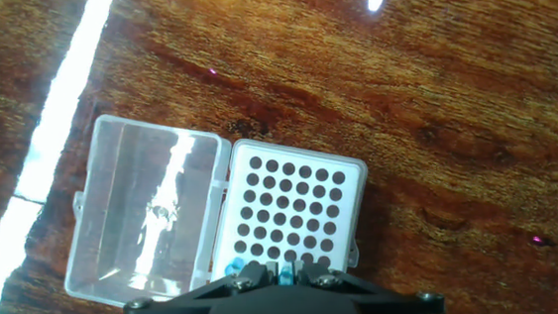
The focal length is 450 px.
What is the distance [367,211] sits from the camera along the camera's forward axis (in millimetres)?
335

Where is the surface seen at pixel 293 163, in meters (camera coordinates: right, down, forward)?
(0.009, 0.004, 0.278)

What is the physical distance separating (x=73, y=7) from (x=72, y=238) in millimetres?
172

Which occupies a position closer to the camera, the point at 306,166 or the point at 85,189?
the point at 306,166

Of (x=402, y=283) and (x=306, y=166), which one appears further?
(x=402, y=283)

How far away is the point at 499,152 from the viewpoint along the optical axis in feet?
1.090

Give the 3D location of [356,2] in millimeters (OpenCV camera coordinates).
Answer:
(58, -117, 334)

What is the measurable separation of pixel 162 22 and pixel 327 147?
0.156 meters

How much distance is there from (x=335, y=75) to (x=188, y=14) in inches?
4.71

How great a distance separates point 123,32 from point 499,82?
11.18 inches

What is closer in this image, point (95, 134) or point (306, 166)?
point (306, 166)

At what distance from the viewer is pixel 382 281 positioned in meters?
0.334

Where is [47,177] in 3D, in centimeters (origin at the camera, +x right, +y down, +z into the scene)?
(-17.2, 1.5, 33.9)

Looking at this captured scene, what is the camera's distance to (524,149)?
332 millimetres

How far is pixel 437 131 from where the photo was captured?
1.094 ft

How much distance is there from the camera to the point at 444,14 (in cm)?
33.3

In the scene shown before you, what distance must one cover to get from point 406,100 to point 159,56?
0.620 feet

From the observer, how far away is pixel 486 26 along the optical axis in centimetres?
33.1

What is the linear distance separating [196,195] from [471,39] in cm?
23.7

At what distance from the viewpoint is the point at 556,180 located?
1.088 ft

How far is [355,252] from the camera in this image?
327 mm
